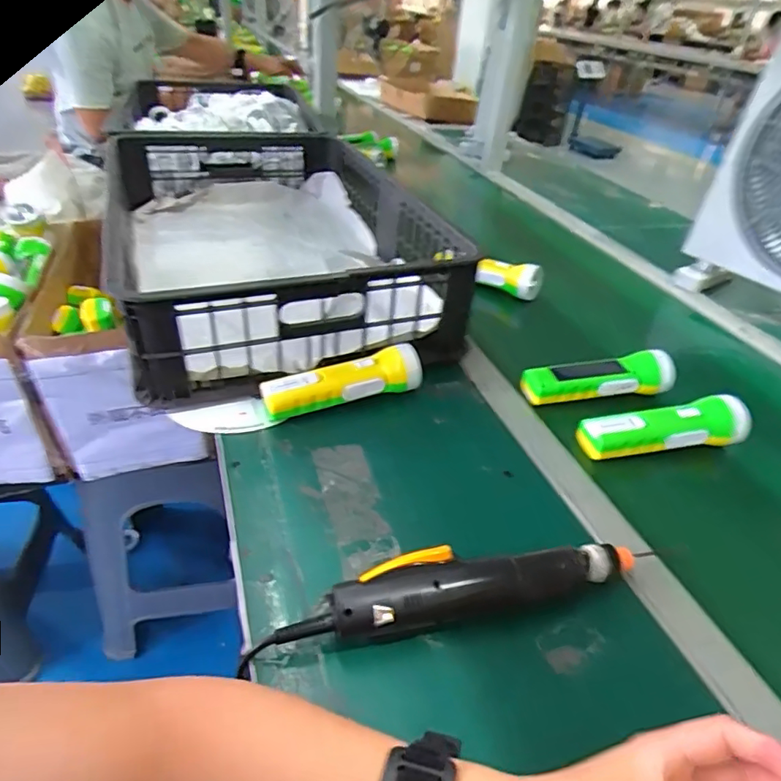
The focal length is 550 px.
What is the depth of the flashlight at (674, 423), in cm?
58.7
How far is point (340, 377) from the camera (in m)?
0.577
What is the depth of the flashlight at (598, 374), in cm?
65.8
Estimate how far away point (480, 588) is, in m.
0.394
